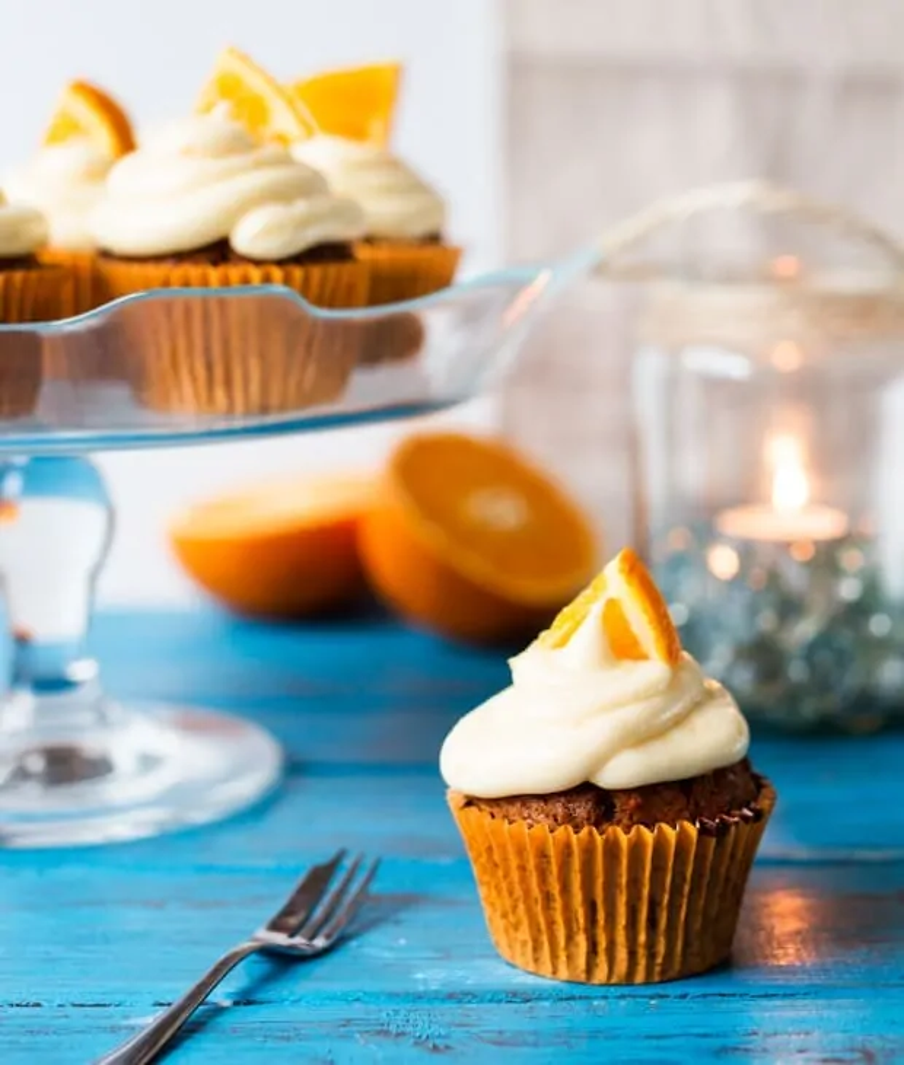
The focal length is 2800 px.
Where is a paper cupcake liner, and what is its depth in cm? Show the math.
Position in the image: (613, 893)
Edge pixels: (478, 890), (741, 893)
Apparent size = √((741 − 478)² + (893 − 890)²) = 263 px
Actual size ≈ 5.6 cm
Distance from the camera = focal length × actual size / apparent size = 2800 × 5.6 / 263 = 59.6 cm
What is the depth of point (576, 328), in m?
1.030
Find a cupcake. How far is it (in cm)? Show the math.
Position in the image: (610, 796)
Edge pixels: (607, 566), (616, 982)
Apparent size = √((616 − 607)² + (982 − 566)²) = 416 px
Actual size ≈ 9.0 cm
Distance from the camera = focal length × actual size / apparent size = 2800 × 9.0 / 416 = 60.6 cm
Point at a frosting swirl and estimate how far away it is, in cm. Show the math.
Position in the image: (592, 724)
Edge pixels: (446, 739), (738, 710)
Apparent size = √((738 − 446)² + (739 − 710)²) = 293 px
Actual size ≈ 6.3 cm
Distance from the camera = focal length × actual size / apparent size = 2800 × 6.3 / 293 = 60.2 cm
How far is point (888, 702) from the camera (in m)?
0.805
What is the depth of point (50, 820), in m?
0.706
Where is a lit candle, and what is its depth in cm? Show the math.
Position in the image: (785, 504)
Edge pixels: (721, 532), (808, 496)
Apparent size = √((808 − 721)² + (532 − 496)²) = 94 px
Actual size ≈ 2.8 cm
Distance from the camera = focal length × actual size / apparent size = 2800 × 2.8 / 94 = 83.4 cm
